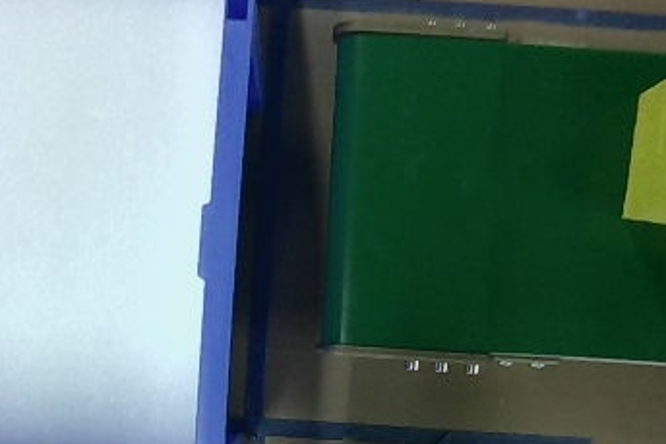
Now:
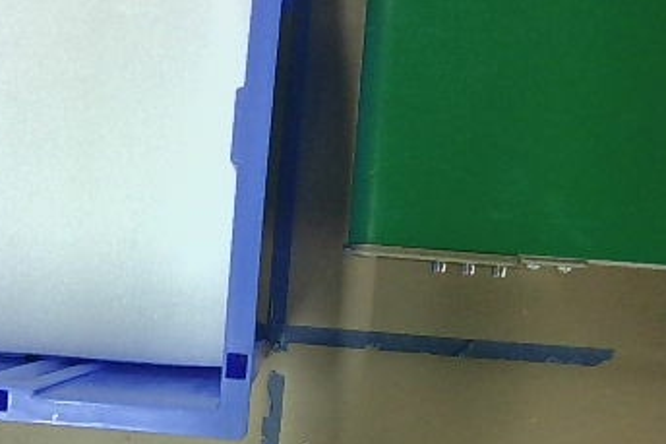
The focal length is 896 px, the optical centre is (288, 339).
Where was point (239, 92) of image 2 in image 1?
[205, 208]
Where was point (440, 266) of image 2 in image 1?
[413, 365]
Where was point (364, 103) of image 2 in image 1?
[333, 205]
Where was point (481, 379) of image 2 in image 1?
out of view
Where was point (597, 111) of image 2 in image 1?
[563, 211]
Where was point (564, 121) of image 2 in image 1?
[531, 221]
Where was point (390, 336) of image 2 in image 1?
[367, 427]
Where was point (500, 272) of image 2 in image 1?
[473, 369]
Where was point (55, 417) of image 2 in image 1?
out of view
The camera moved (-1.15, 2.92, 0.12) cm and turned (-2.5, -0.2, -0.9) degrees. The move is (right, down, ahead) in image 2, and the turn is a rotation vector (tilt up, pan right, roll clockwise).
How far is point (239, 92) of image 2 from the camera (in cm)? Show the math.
In image 1: (205, 208)
Lens distortion: small
Without the rotation = (205, 208) rotated by (2.5, 0.2, 0.9) degrees = (210, 167)
Parallax in y = 167 − 92 = 75 px
Pixels from centre = 167 − 339 = -172 px
Depth = (focal length × move down − pixels from centre × move ahead) ÷ parallax = (896 × 2.92 − (-172) × 0.12) ÷ 75 = (2616.32 − (-20.64)) ÷ 75 = 2636.96 ÷ 75 = 35.2 cm
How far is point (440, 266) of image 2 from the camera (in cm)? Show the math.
In image 1: (413, 365)
Lens distortion: small
Without the rotation = (413, 365) rotated by (2.5, 0.2, 0.9) degrees = (416, 328)
Parallax in y = 328 − 266 = 62 px
Pixels from centre = 328 − 339 = -11 px
Depth = (focal length × move down − pixels from centre × move ahead) ÷ parallax = (896 × 2.92 − (-11) × 0.12) ÷ 62 = (2616.32 − (-1.32)) ÷ 62 = 2617.64 ÷ 62 = 42.2 cm
